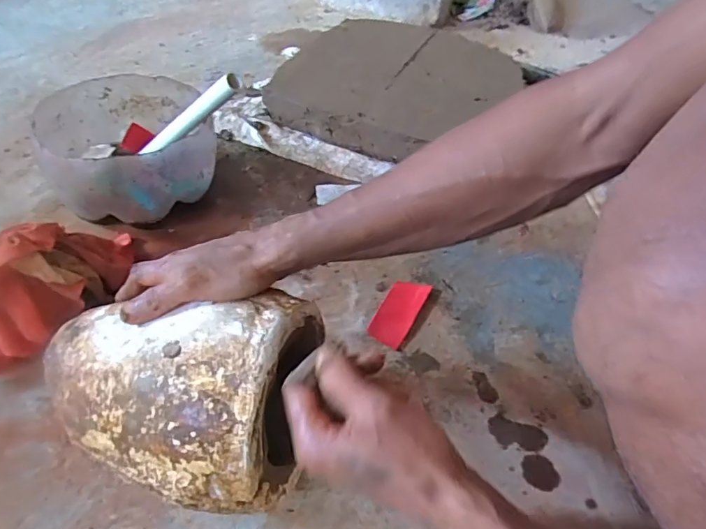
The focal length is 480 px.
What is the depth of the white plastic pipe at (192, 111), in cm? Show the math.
Opposite edges: (142, 155), (234, 74)
Real span ≈ 16.9 cm
Apparent span = √((234 − 142)² + (155 − 74)²) = 123 px
Depth = focal length × real span / apparent span = 480 × 16.9 / 123 = 66.0 cm
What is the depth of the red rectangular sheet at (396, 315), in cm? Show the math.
Opposite edges: (415, 283), (380, 343)
Real span ≈ 8.5 cm
Apparent span = √((415 − 380)² + (343 − 283)²) = 69 px
Depth = focal length × real span / apparent span = 480 × 8.5 / 69 = 59.1 cm
